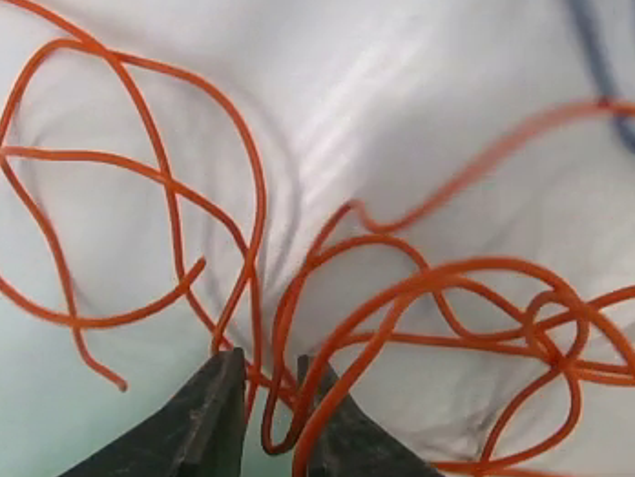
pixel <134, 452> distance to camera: 9.0cm
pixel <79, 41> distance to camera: 15.6cm
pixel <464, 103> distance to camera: 14.1cm
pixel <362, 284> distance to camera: 15.6cm
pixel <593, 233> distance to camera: 14.2cm
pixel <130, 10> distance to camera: 15.2cm
